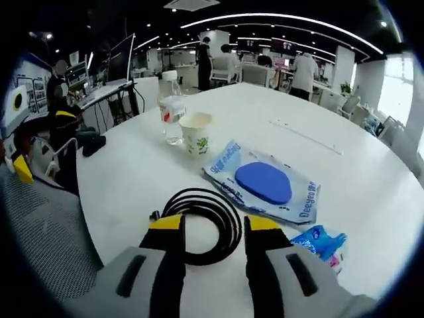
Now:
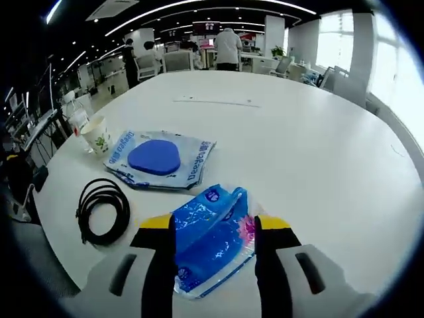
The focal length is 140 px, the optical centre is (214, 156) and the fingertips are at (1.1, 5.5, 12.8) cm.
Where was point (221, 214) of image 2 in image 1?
[323, 252]
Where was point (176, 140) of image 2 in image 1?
[286, 171]
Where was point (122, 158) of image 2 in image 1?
[227, 170]
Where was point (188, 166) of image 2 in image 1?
[300, 203]
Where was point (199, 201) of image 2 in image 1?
[307, 237]
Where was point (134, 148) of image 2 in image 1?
[242, 164]
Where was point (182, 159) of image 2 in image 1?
[293, 194]
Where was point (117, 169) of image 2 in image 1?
[223, 183]
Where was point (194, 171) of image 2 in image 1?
[307, 210]
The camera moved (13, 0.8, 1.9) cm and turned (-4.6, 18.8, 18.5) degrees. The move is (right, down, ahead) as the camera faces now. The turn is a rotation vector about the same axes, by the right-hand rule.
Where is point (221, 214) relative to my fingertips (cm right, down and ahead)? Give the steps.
Match in image 1: (323, 252)
Lens distortion: too large to triangulate
Depth by eye: about 15.9 cm
Right of the camera: about 0.8 cm
Down from the camera: about 7.1 cm
From the fingertips = (right, down, depth) - fingertips = (0.8, 7.1, 15.9) - (1.1, 5.5, 12.8) = (-0.3, 1.6, 3.1) cm
Would closing now pinch that exact spot? no
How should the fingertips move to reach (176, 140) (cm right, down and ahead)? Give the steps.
Match in image 1: (286, 171)
Lens distortion: too large to triangulate
Depth by eye: about 26.7 cm
Right of the camera: about -7.5 cm
Down from the camera: about -3.0 cm
From the fingertips = (right, down, depth) - fingertips = (-7.5, -3.0, 26.7) - (1.1, 5.5, 12.8) = (-8.6, -8.5, 13.9) cm
Would closing now pinch that exact spot? no
